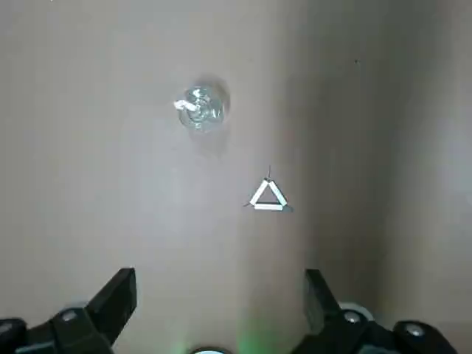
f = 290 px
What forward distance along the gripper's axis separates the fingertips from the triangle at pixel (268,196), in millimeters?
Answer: Still 421 millimeters.
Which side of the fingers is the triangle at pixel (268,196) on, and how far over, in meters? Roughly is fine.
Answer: For the triangle at pixel (268,196): 0.06 meters right.
